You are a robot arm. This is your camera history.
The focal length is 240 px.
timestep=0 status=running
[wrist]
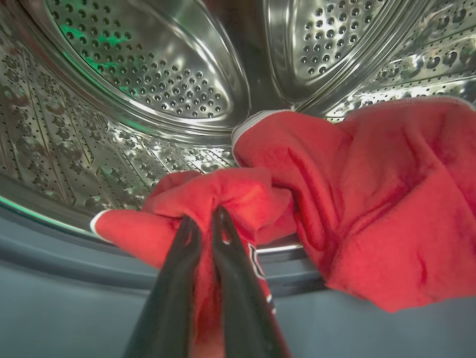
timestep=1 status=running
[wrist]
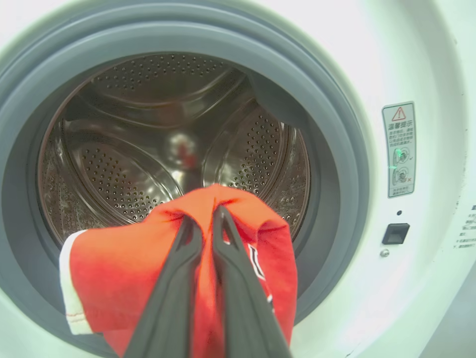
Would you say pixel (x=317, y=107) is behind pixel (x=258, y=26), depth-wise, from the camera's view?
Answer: Yes.
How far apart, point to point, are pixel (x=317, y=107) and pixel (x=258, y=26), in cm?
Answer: 7 centimeters.
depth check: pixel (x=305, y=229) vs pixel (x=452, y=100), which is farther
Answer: Pixel (x=305, y=229).
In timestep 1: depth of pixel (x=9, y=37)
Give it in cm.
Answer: 13 centimeters.
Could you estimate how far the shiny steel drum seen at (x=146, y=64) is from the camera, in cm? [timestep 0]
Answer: 34 centimeters.
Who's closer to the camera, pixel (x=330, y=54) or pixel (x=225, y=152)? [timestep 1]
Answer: Pixel (x=330, y=54).
